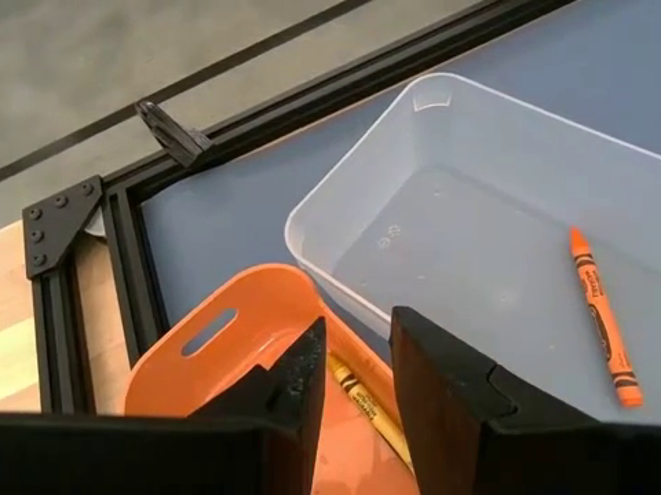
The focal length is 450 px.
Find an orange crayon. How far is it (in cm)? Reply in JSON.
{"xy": [630, 396], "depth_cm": 20.0}
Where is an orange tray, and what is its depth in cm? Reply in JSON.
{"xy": [269, 294], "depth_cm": 22.4}
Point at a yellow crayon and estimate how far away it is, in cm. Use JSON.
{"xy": [351, 387], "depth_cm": 22.4}
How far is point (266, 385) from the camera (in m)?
0.07
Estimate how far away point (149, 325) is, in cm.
25.7
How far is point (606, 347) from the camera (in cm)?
21.2
